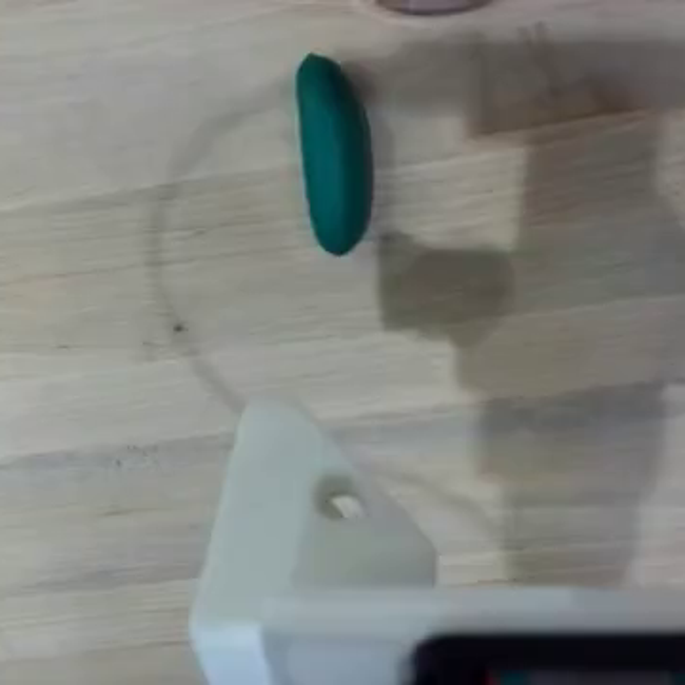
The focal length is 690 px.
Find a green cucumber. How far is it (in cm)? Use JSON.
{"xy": [337, 145], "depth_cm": 33.2}
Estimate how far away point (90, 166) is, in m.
0.371
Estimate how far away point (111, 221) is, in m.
0.375
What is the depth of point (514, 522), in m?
0.385
